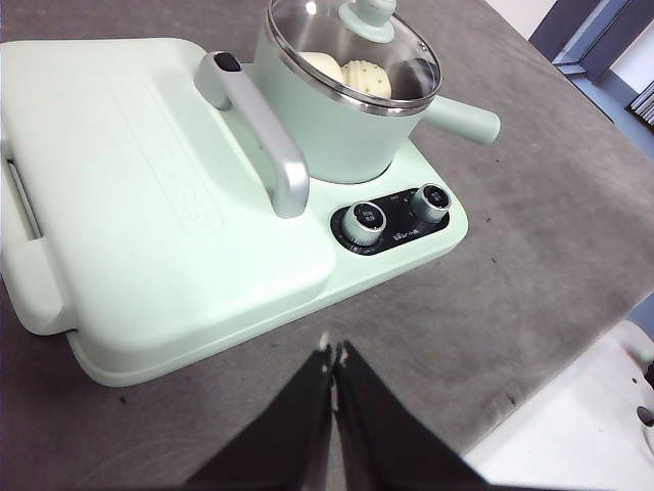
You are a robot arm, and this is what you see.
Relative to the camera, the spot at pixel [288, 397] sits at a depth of 9 cm.
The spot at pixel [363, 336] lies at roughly 40 cm from the camera.
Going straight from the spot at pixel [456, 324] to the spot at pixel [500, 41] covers 67 cm.
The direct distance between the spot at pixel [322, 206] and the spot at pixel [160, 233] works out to 15 cm.
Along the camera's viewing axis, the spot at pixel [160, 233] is 28 cm out.
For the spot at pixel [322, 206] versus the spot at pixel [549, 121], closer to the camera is the spot at pixel [322, 206].
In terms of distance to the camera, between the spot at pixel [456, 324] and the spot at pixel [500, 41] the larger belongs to the spot at pixel [500, 41].
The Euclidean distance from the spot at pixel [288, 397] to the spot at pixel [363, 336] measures 31 cm.
